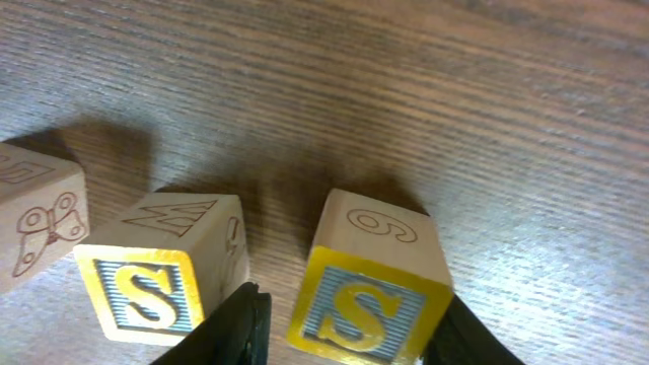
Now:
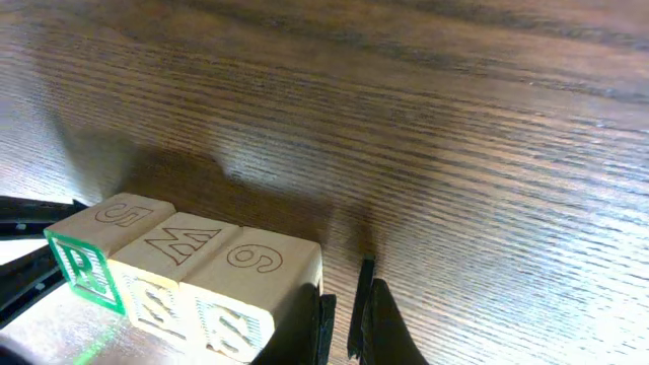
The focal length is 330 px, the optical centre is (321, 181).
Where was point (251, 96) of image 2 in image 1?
[291, 40]
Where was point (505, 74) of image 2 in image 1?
[567, 34]
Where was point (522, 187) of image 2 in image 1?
[564, 144]
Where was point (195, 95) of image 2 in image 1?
[211, 35]
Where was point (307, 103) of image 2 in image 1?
[360, 52]
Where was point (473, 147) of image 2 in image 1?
[526, 105]
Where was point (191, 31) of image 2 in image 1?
out of view
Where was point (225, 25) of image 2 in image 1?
out of view
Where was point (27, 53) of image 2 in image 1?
out of view
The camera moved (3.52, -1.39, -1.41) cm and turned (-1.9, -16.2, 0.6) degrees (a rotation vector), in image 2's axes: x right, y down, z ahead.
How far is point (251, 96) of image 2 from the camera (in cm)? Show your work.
Match in image 1: (291, 40)
Lens distortion: small
Without the rotation = (291, 40) rotated by (1.9, 16.2, -0.6) degrees = (384, 25)
Shift in x = 384 - 251 = 133 px
Pixels from centre = 384 - 321 = 63 px
Depth = (focal length * move right - pixels from centre * move ahead) / shift = (330 * 3.52 - 63 * (-1.41)) / 133 = (1161.6 - (-88.83)) / 133 = 1250.43 / 133 = 9.4 cm
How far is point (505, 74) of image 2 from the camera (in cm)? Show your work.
Match in image 1: (567, 34)
Lens distortion: small
Without the rotation = (567, 34) rotated by (1.9, 16.2, -0.6) degrees = (763, -35)
Shift in x = 763 - 505 = 258 px
Pixels from centre = 763 - 321 = 442 px
Depth = (focal length * move right - pixels from centre * move ahead) / shift = (330 * 3.52 - 442 * (-1.41)) / 258 = (1161.6 - (-623.22)) / 258 = 1784.82 / 258 = 6.9 cm
